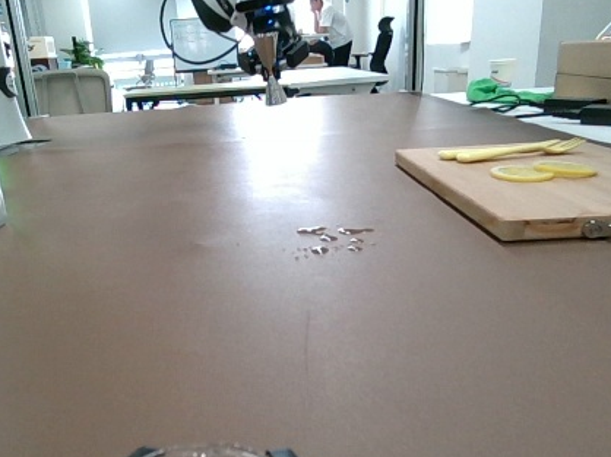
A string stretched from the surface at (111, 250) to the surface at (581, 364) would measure 13.6 inches.
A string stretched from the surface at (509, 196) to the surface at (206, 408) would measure 14.0 inches.
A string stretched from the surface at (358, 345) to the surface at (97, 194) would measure 18.3 inches.
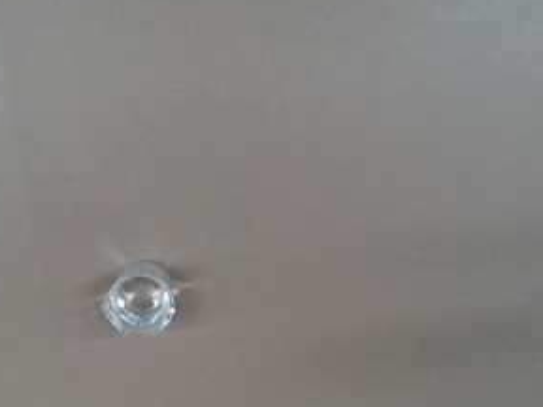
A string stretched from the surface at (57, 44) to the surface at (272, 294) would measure 10.1 inches.
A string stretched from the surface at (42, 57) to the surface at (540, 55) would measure 15.0 inches.
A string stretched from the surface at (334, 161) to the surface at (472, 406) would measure 9.4 inches.
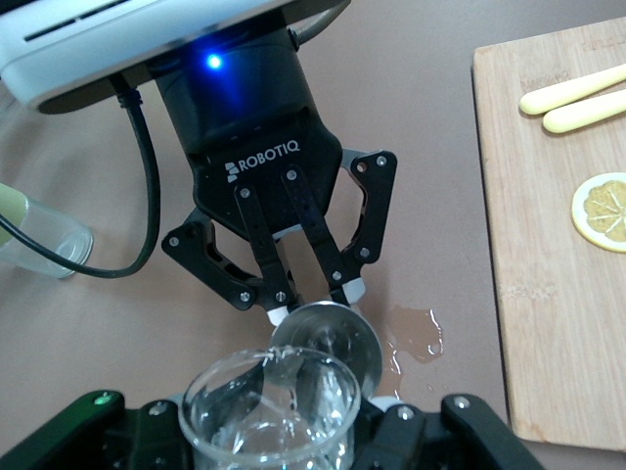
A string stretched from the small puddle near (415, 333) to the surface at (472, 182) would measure 5.5 inches.
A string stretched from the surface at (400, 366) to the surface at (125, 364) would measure 10.5 inches.
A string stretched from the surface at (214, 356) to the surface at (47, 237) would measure 9.4 inches.
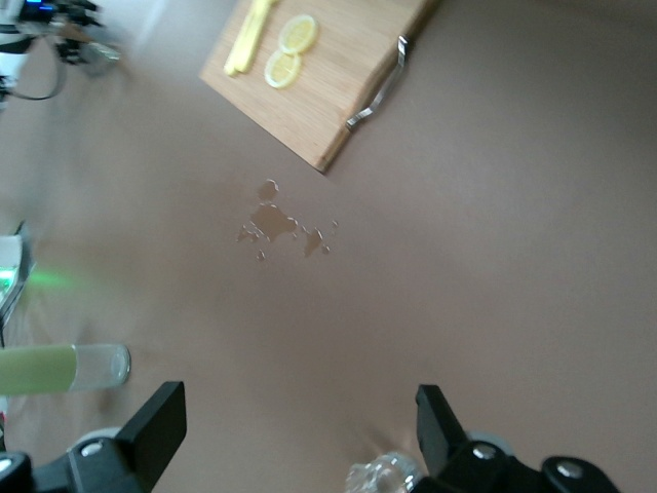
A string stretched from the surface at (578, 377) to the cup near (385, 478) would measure 7.8 inches.
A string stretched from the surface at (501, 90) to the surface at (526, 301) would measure 7.9 inches.
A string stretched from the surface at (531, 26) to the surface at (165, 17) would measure 28.6 inches.
